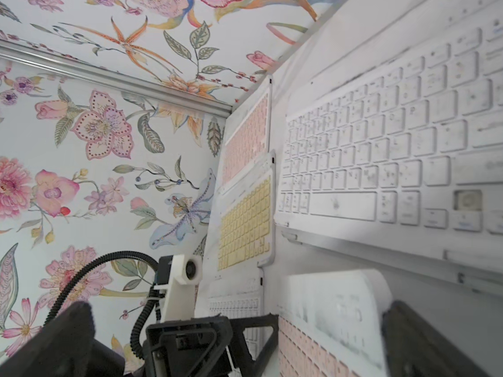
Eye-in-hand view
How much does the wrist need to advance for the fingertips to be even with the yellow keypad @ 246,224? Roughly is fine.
Around 32 cm to go.
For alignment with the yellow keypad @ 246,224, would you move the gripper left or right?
Right, judging by the image.
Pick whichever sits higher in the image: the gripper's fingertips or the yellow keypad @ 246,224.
In the image, the yellow keypad @ 246,224 appears higher than the gripper's fingertips.
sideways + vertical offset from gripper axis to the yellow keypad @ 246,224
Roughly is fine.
It's 1 cm right and 22 cm down in the gripper's frame.
